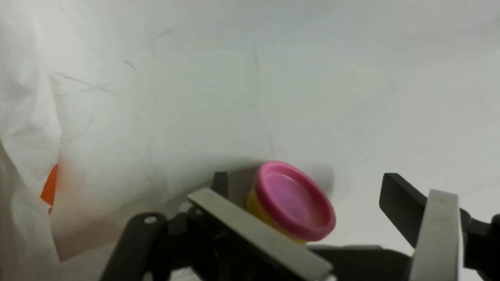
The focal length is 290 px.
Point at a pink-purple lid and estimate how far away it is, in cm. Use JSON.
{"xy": [294, 200], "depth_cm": 17.0}
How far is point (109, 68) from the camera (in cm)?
18.8
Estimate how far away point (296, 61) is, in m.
0.173
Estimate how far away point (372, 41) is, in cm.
16.3
